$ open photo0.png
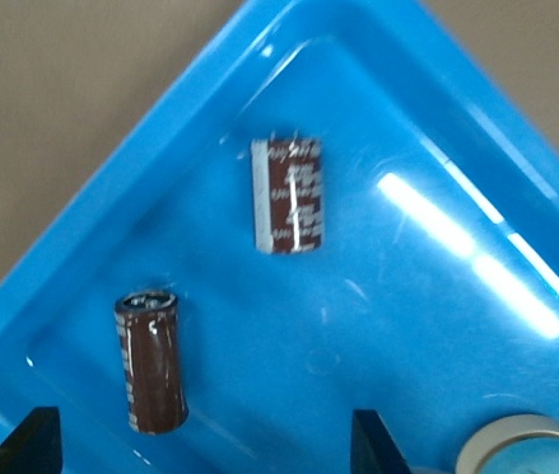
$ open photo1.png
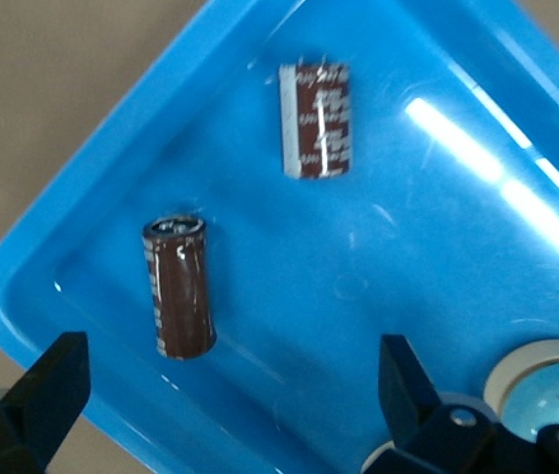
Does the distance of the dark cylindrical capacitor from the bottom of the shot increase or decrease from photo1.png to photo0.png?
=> decrease
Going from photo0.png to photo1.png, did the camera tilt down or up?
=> down
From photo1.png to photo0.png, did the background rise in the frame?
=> no
